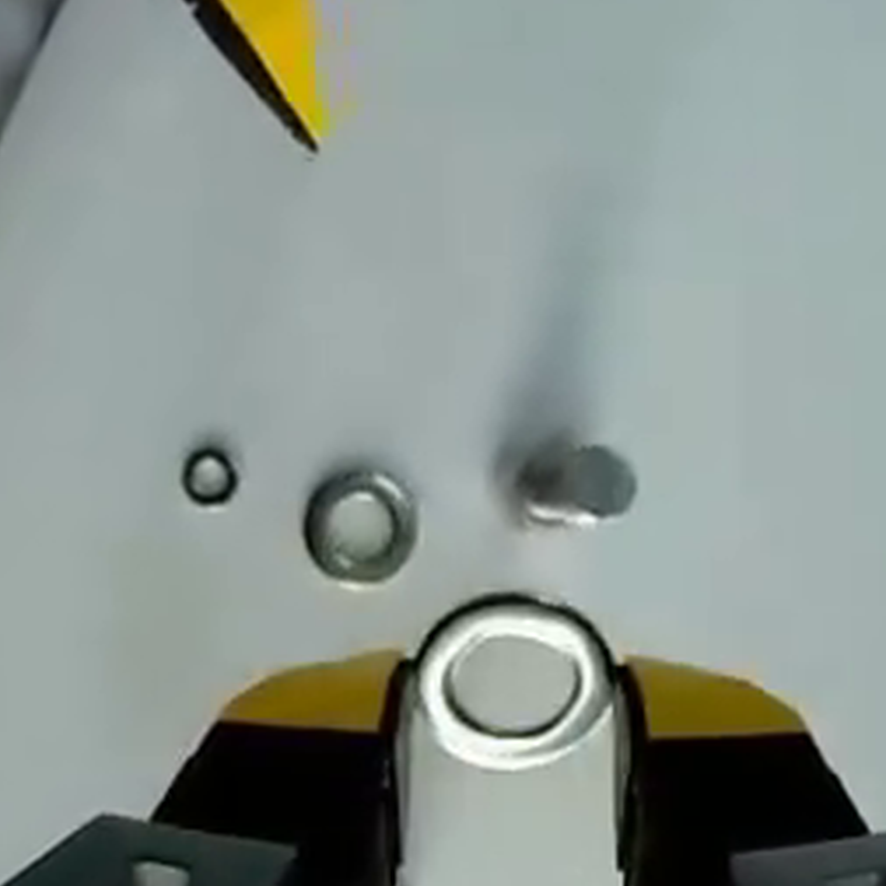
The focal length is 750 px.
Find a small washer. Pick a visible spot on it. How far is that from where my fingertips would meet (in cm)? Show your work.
Where the fingertips would meet: pixel (506, 679), depth ≈ 12.5 cm
Small washer: pixel (365, 492), depth ≈ 22.5 cm
Forward = object depth − fingertip depth = 22.5 − 12.5 = 10.0 cm
Right of the fingertips ≈ -4.1 cm
Down from the fingertips ≈ -1.5 cm
Total distance = √(forward² + right² + down²) = √(10.0² + (-4.1)² + (-1.5)²) = 10.9 cm
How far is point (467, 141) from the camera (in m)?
0.252
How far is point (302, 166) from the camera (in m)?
0.242
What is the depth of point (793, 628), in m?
0.238
